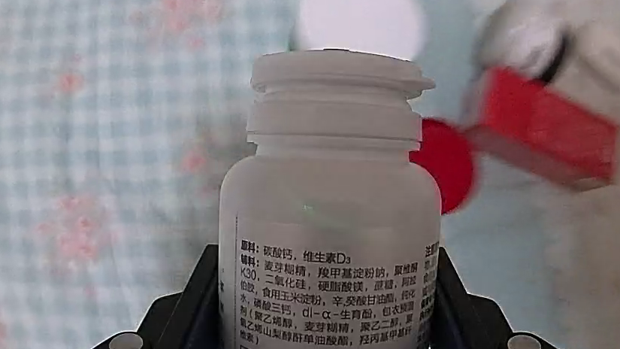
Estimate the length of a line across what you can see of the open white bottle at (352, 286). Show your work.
Real span ~ 4.5 cm
Opposite edges: (218, 283), (434, 289)
Span in the image = sqrt((434 - 218)**2 + (289 - 283)**2) = 216 px
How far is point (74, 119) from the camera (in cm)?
23.7
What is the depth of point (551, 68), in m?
0.253
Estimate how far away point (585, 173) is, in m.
0.246
